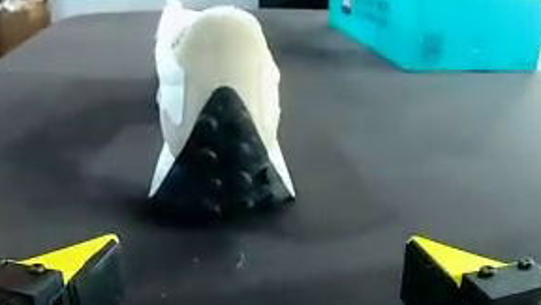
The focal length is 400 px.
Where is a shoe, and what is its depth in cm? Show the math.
Location: (222, 168)
Opposite edges: (220, 216), (229, 7)
Span in the image = √((229 − 220)² + (216 − 7)²) = 209 px
Real span ≈ 12.1 cm
Depth = focal length × real span / span in the image = 400 × 12.1 / 209 = 23.2 cm
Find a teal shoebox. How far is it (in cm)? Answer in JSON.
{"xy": [434, 23], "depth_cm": 52.8}
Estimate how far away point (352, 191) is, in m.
0.270
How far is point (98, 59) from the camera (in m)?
0.564
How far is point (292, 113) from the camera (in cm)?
39.7
